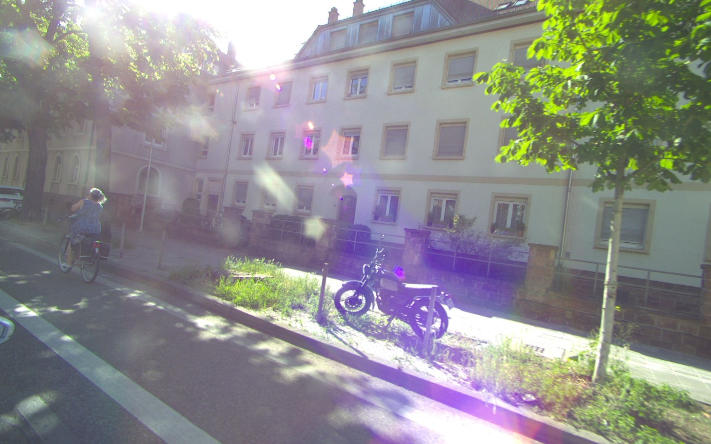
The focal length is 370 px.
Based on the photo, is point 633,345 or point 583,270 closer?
point 633,345

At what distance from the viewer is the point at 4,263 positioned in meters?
7.49

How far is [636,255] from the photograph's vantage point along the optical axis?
1185 cm

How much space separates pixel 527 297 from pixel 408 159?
9886 millimetres

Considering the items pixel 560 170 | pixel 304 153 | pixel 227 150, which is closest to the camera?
pixel 560 170

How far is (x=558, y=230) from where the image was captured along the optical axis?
1314cm

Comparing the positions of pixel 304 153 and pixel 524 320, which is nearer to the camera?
pixel 524 320

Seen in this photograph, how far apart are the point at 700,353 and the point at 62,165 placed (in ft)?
104

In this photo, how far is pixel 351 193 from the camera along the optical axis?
18.8 m

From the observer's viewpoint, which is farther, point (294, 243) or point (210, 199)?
point (210, 199)

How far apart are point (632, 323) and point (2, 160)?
45.1 metres

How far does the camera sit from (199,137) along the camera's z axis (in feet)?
85.6

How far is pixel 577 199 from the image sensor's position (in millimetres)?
12873

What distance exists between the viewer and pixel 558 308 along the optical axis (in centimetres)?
775

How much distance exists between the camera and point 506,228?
46.5ft

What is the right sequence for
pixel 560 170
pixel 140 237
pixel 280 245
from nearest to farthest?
pixel 560 170, pixel 280 245, pixel 140 237

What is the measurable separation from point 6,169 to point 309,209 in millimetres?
30382

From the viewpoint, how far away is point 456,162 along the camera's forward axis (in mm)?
15427

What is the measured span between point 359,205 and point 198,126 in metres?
15.1

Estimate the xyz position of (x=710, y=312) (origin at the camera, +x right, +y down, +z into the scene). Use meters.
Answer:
(6.21, 1.36, 6.42)

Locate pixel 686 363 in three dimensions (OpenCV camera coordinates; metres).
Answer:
(5.34, 2.06, 5.94)

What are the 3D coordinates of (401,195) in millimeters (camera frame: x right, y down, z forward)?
(2027, -1615, 16772)

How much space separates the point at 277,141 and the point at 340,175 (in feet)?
20.9
